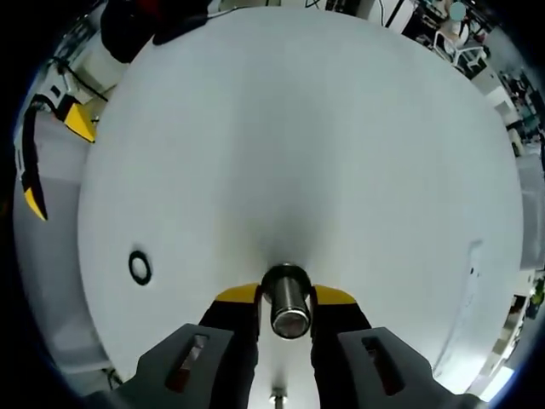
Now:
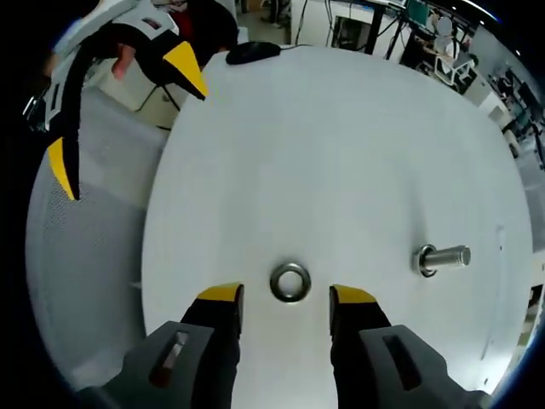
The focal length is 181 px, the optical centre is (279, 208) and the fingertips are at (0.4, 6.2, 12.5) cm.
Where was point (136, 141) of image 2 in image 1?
[69, 142]
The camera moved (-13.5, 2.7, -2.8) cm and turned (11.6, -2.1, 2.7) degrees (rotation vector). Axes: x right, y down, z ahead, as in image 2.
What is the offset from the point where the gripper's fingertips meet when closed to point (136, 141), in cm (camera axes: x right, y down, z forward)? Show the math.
In image 1: (69, 142)
Lens distortion: too large to triangulate
Estimated depth: about 17.3 cm
Right of the camera: about -19.0 cm
Down from the camera: about -8.8 cm
From the fingertips = (right, down, depth) - fingertips = (-19.0, -8.8, 17.3) - (0.4, 6.2, 12.5) = (-19.4, -15.0, 4.8) cm
Would the fingertips close on that exact spot? no
